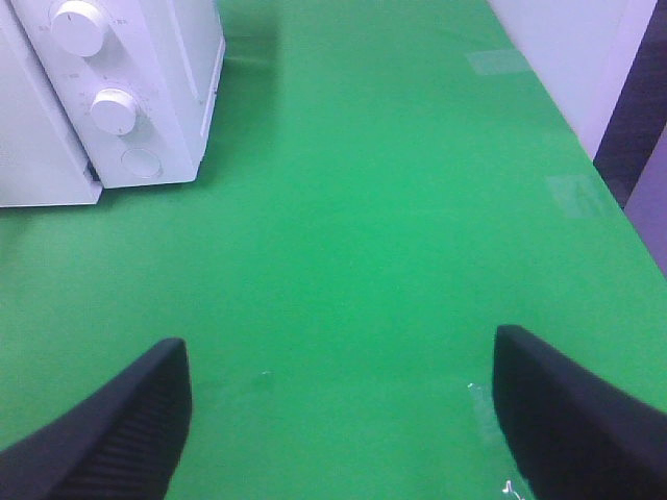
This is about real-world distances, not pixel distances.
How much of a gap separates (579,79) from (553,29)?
0.261 ft

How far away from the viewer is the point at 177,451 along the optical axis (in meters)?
0.110

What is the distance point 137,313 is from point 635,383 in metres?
0.381

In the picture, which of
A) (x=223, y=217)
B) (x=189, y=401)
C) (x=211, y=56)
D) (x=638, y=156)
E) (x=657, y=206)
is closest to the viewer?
(x=189, y=401)

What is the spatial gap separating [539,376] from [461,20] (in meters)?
0.728

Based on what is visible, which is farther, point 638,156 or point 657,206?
point 638,156

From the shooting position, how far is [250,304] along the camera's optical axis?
431mm

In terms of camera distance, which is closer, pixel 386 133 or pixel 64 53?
pixel 64 53

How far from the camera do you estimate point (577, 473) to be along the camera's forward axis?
0.086 meters

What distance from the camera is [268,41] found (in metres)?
0.721

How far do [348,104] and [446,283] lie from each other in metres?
0.274

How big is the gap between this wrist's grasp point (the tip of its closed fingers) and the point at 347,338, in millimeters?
293

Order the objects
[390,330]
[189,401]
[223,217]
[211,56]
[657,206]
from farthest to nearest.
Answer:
[657,206] → [211,56] → [223,217] → [390,330] → [189,401]

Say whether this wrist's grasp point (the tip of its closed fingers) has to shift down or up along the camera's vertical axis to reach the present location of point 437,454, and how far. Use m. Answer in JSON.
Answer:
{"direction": "down", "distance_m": 0.108}

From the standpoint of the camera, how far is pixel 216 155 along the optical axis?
56.1 centimetres

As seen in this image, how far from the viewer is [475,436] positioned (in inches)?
13.84

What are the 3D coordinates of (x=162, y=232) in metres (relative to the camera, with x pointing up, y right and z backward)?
(-0.002, -0.161, -0.490)

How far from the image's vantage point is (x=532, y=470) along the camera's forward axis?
10.5 cm

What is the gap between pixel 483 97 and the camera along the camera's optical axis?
61.1cm

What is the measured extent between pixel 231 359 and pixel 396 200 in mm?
216

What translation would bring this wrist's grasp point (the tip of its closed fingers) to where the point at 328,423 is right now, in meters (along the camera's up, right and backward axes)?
(-0.094, -0.008, -0.245)

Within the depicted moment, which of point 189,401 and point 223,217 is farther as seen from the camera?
point 223,217

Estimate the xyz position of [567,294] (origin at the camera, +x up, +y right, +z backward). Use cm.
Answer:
(-5.1, 18.8, -42.3)

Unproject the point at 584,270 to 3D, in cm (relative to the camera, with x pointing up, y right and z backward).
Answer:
(-3.3, 20.9, -43.8)

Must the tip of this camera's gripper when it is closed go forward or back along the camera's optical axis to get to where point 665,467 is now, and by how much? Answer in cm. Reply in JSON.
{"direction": "back", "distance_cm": 4.8}

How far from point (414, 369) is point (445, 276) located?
9.2 cm

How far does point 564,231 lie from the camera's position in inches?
18.43
